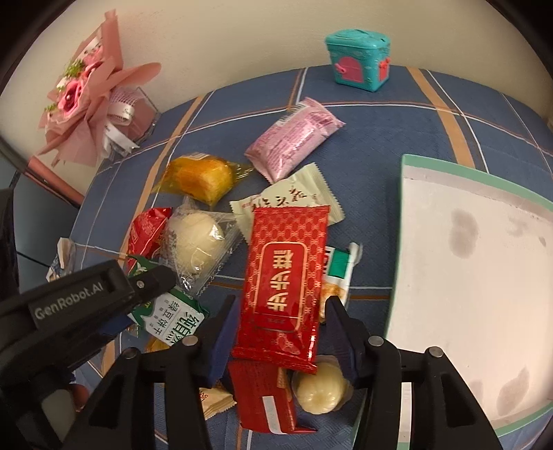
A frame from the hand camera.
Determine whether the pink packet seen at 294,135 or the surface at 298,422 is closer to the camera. The surface at 298,422
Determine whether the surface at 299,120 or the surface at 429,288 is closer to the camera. The surface at 429,288
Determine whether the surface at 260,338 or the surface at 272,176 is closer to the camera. The surface at 260,338
